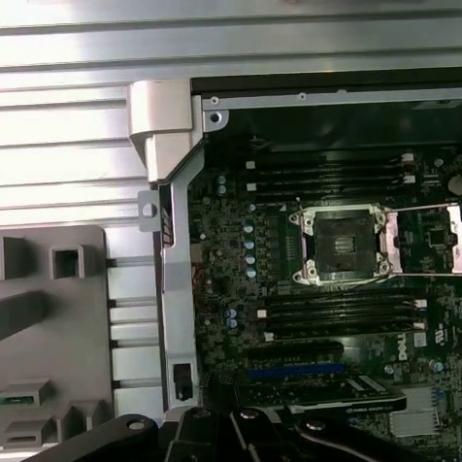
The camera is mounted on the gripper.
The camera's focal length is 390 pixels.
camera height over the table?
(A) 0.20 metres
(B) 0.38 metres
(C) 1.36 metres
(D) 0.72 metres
(B) 0.38 metres
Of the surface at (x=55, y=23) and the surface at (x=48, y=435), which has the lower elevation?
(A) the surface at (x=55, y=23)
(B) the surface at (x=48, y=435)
(A) the surface at (x=55, y=23)
